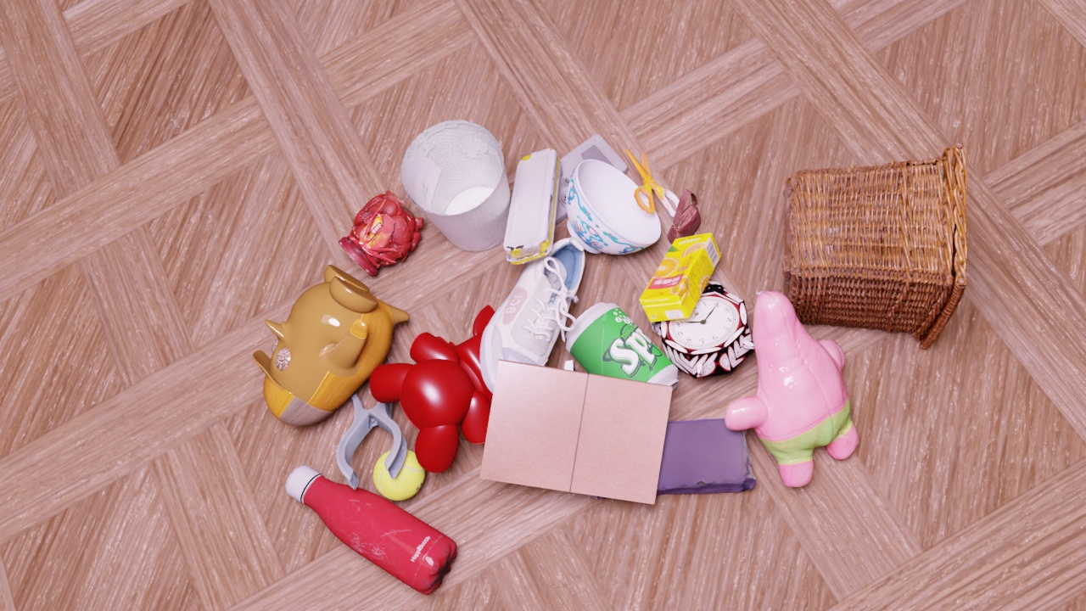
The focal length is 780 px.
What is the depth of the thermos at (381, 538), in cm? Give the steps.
Edges: (290, 473), (446, 573)
Actual span parallel to the image plane ≈ 23.4 cm
Span in the image = √((446 − 290)² + (573 − 473)²) = 185 px
Depth = focal length × actual span / span in the image = 780 × 23.4 / 185 = 98.7 cm
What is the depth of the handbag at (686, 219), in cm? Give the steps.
Edges: (688, 190), (672, 242)
Actual span parallel to the image plane ≈ 7.2 cm
Span in the image = √((688 − 672)² + (242 − 190)²) = 54 px
Depth = focal length × actual span / span in the image = 780 × 7.2 / 54 = 104.0 cm
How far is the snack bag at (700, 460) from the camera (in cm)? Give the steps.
Edges: (658, 480), (755, 480)
Actual span parallel to the image plane ≈ 12.1 cm
Span in the image = 755 − 658 = 97 px
Depth = focal length × actual span / span in the image = 780 × 12.1 / 97 = 97.3 cm
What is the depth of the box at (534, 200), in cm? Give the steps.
Edges: (544, 149), (525, 263)
Actual span parallel to the image plane ≈ 15.5 cm
Span in the image = √((544 − 525)² + (263 − 149)²) = 116 px
Depth = focal length × actual span / span in the image = 780 × 15.5 / 116 = 104.2 cm
